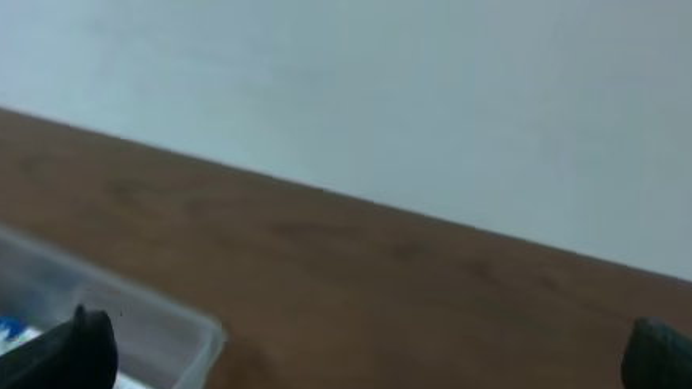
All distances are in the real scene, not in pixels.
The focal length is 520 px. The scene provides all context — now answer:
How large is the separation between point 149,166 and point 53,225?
145mm

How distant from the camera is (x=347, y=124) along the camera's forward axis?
61.7cm

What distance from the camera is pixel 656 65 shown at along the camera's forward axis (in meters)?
0.515

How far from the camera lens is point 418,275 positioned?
0.555 m

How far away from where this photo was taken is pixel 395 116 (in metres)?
0.600

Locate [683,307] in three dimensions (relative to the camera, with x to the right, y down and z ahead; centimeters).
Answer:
(39.1, 13.1, 58.1)

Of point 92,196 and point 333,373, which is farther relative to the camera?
point 92,196

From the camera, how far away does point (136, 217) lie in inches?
22.12

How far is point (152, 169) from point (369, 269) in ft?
0.988

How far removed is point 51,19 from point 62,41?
28mm

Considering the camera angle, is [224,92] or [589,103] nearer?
[589,103]

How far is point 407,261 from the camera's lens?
0.573m

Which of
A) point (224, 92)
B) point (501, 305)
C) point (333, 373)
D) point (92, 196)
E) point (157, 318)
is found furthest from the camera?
point (224, 92)

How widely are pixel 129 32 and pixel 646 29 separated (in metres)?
0.579

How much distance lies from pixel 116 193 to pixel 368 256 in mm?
293

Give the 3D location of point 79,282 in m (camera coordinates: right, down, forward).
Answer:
(-0.181, 0.060, 0.361)

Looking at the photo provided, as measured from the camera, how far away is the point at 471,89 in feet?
1.858

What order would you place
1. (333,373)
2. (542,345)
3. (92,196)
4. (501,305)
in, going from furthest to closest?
(92,196), (501,305), (542,345), (333,373)

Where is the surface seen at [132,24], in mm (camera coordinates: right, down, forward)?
(-253, -203, 610)

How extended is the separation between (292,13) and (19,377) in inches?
21.30

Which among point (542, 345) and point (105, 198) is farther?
point (105, 198)

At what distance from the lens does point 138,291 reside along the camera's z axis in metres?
0.343

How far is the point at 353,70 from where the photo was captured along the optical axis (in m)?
0.583
